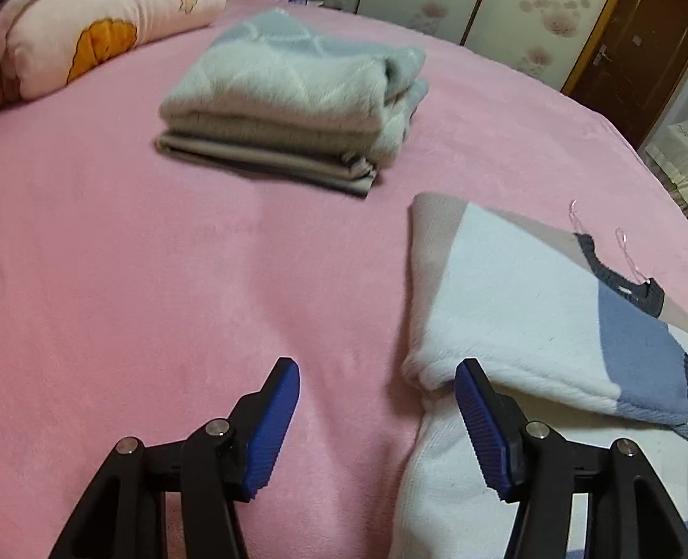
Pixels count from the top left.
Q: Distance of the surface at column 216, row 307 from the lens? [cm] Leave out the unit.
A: 18.1
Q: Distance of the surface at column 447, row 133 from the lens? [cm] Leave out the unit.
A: 38.3
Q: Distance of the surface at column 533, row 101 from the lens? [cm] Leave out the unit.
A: 68.8
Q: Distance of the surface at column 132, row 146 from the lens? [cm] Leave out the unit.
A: 26.1
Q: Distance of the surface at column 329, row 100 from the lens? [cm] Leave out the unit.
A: 22.0
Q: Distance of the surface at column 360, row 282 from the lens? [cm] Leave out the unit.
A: 20.7
